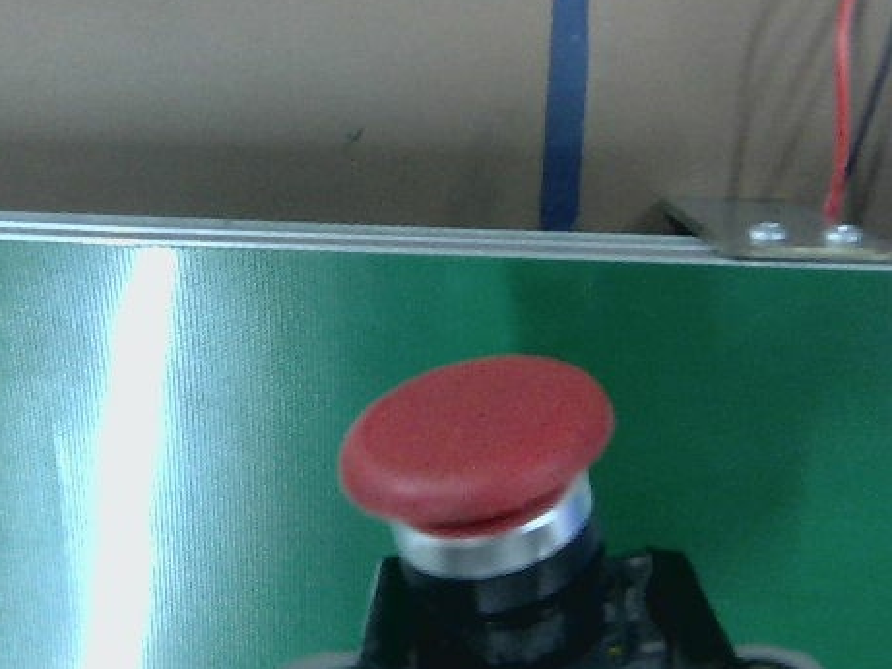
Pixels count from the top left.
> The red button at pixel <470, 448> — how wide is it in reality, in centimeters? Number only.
4
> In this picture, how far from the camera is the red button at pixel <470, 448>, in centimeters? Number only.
13
